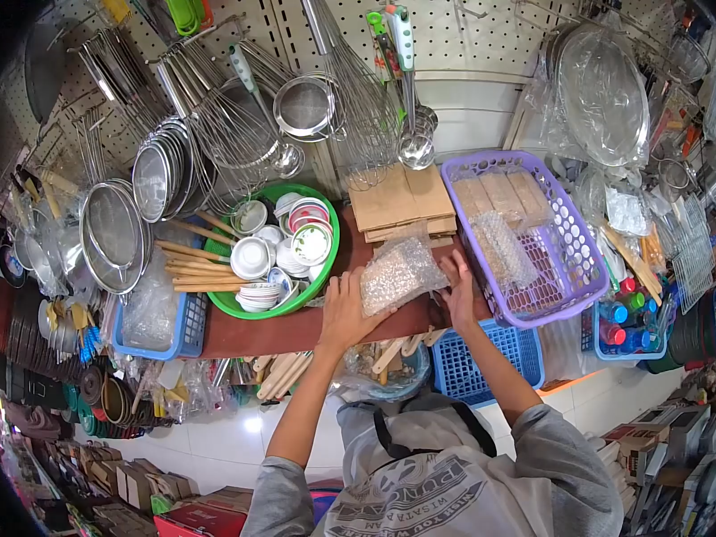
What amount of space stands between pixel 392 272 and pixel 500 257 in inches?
9.83

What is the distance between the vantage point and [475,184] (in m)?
0.634

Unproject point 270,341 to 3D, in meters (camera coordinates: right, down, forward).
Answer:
(-0.218, 0.180, 0.644)

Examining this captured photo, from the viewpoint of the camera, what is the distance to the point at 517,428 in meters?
0.346

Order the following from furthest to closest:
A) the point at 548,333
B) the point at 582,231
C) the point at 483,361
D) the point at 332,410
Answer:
the point at 332,410 → the point at 548,333 → the point at 582,231 → the point at 483,361

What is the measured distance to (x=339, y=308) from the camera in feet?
1.551

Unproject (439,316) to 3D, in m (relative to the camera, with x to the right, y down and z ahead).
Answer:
(0.187, 0.111, 0.606)

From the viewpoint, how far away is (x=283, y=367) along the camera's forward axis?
94.8cm

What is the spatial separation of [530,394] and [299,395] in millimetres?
387

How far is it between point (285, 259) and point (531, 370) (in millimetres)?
974

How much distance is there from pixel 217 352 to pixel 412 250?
21.98 inches

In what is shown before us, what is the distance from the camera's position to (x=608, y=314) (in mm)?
522

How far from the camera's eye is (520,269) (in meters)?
0.517

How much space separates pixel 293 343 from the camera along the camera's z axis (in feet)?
2.114

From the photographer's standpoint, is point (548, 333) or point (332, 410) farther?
point (332, 410)

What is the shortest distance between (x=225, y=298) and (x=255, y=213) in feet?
0.738

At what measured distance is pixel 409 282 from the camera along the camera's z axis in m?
0.466

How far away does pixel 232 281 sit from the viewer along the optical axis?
58.1 cm

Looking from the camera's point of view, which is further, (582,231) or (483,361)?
(582,231)

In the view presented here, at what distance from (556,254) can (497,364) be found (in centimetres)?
40.7

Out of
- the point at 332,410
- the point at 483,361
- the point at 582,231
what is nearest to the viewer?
the point at 483,361

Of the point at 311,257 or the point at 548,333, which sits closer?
the point at 311,257

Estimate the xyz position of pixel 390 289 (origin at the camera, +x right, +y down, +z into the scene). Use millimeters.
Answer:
(56, 37, 475)
